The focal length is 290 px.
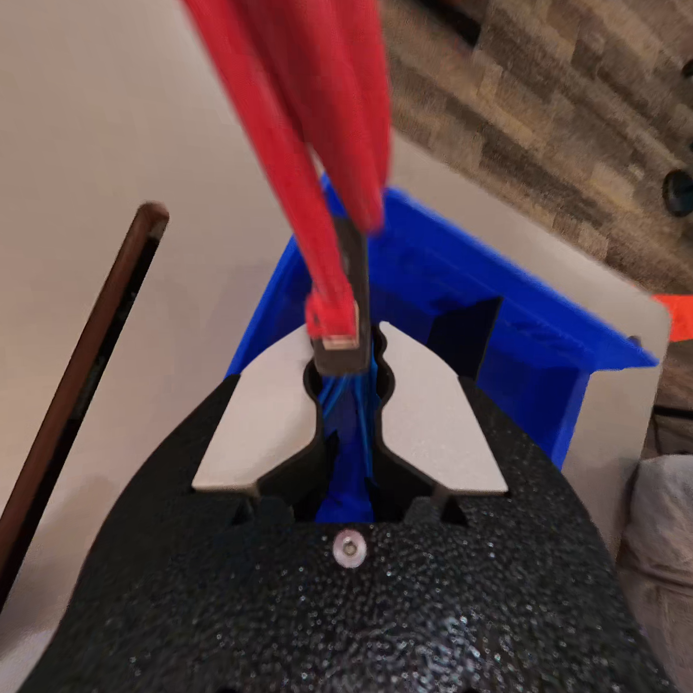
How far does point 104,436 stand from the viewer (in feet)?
0.658

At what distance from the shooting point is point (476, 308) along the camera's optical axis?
224mm

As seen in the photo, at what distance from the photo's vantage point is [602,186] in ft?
4.548

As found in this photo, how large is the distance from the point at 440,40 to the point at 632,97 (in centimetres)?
112.0

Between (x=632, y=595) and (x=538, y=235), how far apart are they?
1.488 feet

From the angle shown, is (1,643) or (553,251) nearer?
(1,643)

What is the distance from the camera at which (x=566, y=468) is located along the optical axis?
336 millimetres

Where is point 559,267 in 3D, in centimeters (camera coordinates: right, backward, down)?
(24.2, -33.0, -9.0)

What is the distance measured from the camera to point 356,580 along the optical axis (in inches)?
1.80

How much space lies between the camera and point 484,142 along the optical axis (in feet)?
3.850

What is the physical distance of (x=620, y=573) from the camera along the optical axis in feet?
1.232

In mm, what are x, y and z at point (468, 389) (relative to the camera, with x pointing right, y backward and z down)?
(37, -89, 13)

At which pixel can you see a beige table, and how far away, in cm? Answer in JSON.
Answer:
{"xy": [112, 131], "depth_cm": 20.1}

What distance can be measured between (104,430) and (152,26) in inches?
11.39

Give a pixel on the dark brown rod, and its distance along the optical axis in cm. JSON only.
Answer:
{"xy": [75, 375], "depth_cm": 19.6}

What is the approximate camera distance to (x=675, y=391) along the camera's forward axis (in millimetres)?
1607

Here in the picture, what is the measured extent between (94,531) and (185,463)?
8.46 inches

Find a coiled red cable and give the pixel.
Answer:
(347, 148)

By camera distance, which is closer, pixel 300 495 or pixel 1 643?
pixel 300 495

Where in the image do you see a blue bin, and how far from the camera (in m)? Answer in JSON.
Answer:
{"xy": [506, 311], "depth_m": 0.226}

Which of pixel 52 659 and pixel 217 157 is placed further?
pixel 217 157
